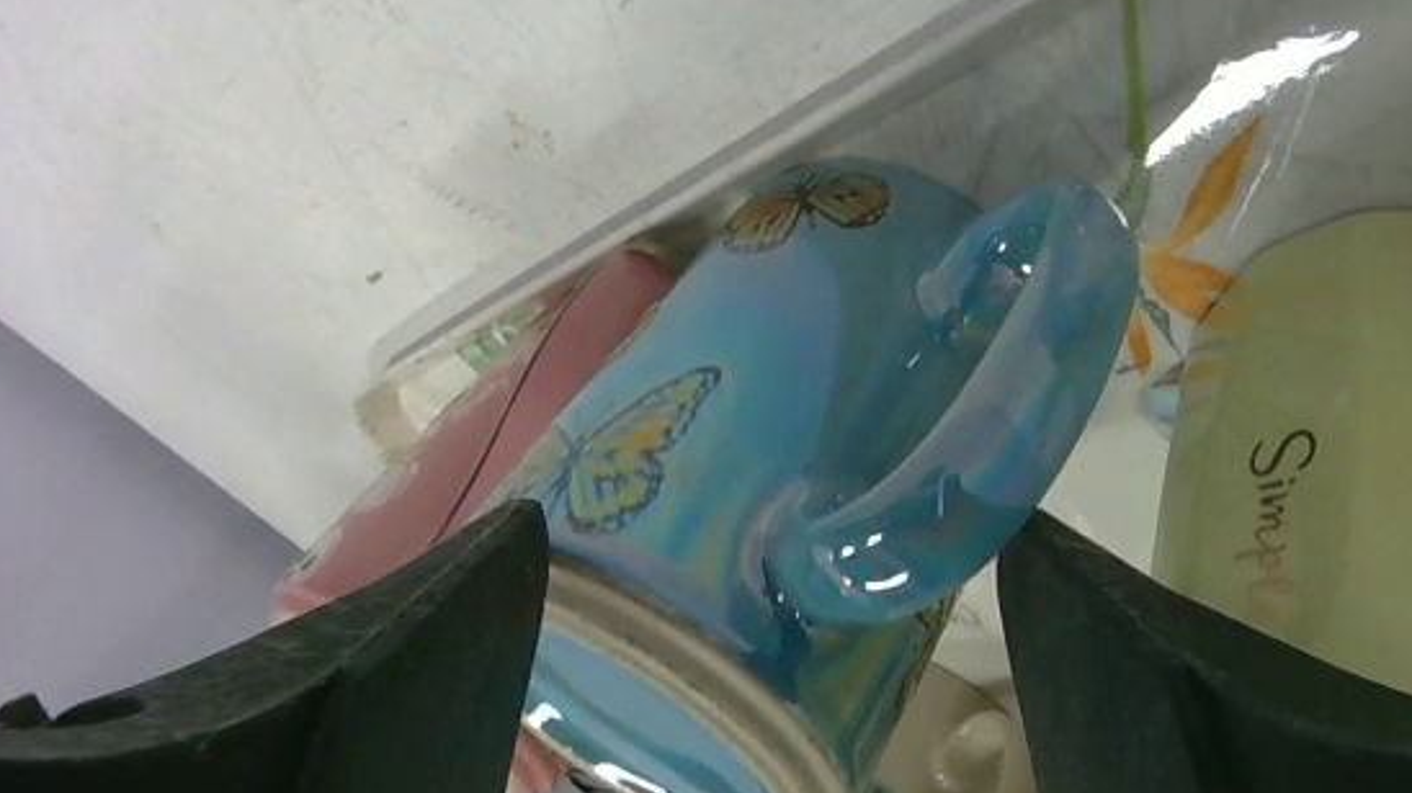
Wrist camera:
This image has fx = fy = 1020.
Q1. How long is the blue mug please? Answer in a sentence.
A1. It comes to about 5.2 inches.

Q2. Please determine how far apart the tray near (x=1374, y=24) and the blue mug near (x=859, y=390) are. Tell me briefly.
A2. Looks like 3.8 inches.

